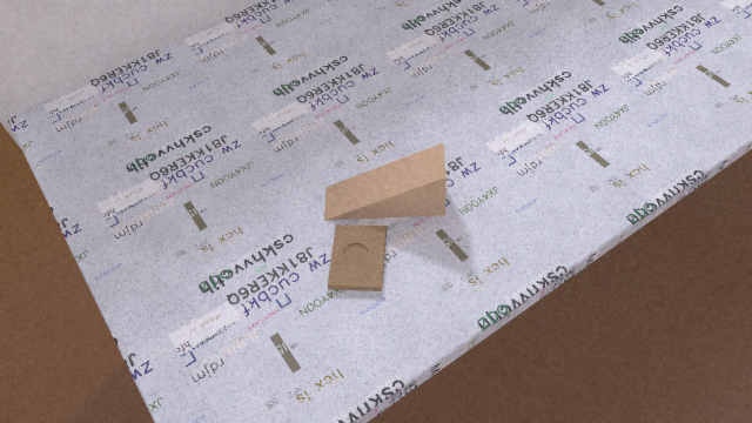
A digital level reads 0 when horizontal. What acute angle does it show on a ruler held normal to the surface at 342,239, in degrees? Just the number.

89

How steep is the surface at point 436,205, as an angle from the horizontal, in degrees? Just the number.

90

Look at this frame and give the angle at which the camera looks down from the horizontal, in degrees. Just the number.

54

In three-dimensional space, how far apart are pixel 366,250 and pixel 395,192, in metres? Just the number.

0.080

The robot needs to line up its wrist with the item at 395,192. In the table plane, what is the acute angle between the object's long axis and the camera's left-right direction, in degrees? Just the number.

0

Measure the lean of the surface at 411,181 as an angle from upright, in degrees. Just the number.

64

